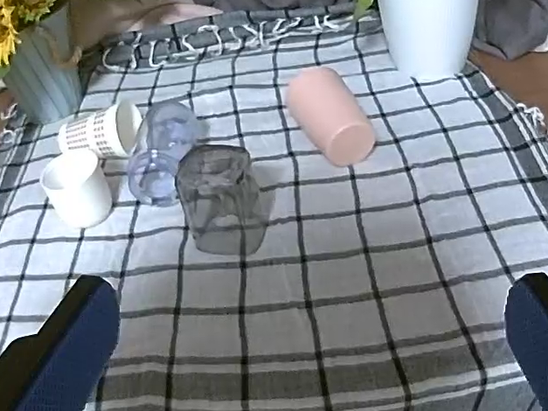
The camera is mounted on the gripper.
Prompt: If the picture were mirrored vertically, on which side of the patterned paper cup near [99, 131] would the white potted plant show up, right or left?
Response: right

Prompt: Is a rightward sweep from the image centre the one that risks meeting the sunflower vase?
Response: no

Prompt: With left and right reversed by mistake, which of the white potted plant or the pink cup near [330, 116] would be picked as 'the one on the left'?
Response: the white potted plant

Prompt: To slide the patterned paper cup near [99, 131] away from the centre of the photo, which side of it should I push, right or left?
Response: right

